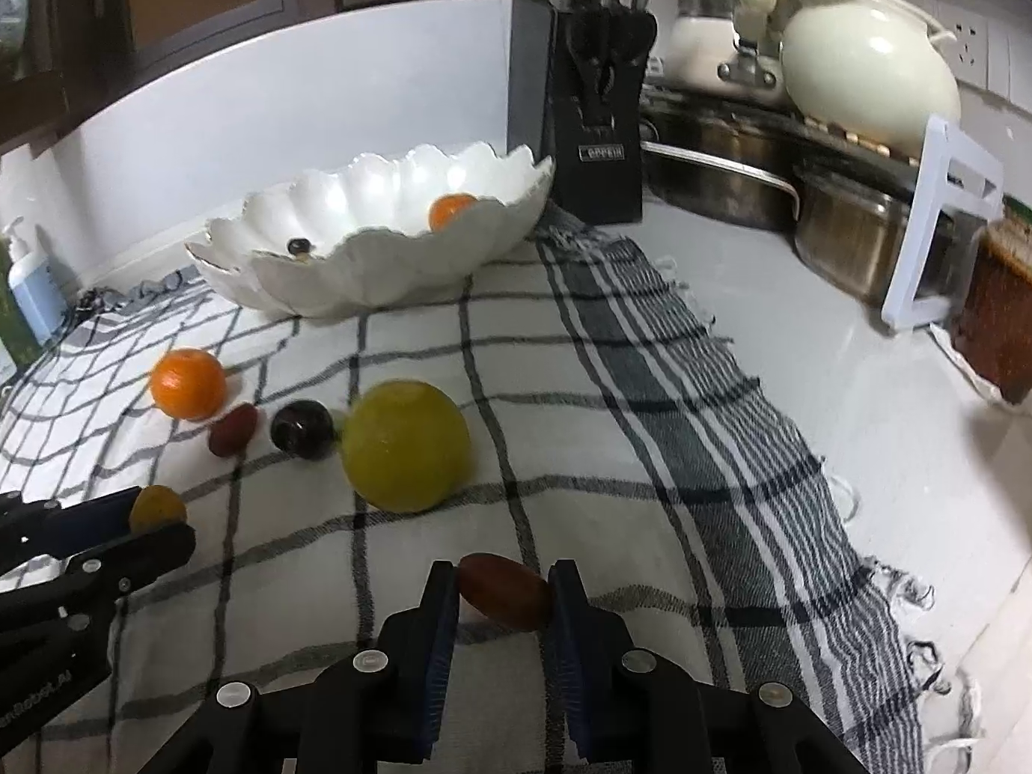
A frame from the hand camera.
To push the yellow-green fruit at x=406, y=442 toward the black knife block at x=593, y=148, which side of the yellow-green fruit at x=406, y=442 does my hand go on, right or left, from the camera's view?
Left.
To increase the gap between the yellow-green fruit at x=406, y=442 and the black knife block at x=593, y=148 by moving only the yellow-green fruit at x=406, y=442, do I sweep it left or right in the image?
Left.
